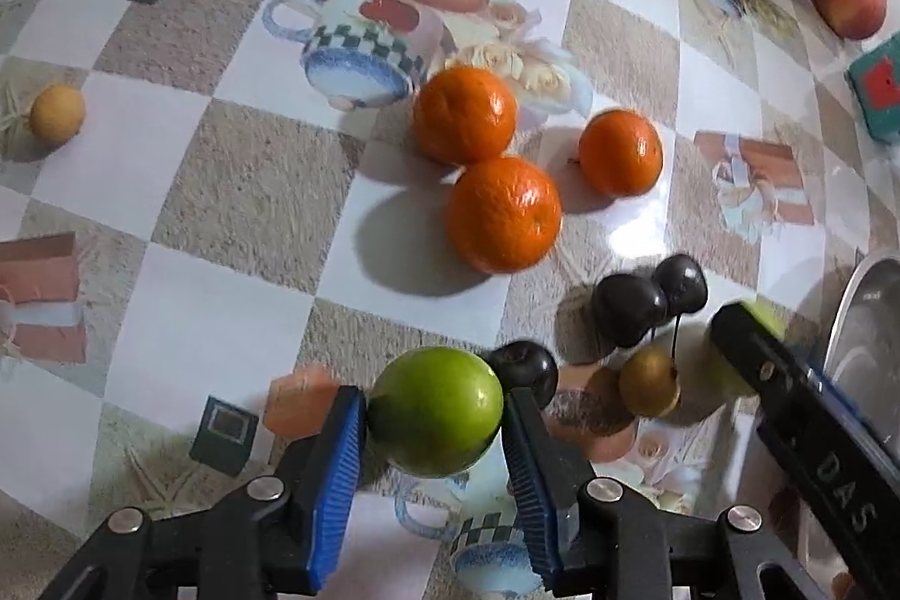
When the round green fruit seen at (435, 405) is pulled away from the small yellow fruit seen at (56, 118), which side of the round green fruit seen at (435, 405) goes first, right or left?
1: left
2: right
2: right

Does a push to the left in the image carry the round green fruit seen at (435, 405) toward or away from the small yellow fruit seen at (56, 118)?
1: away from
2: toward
2: toward

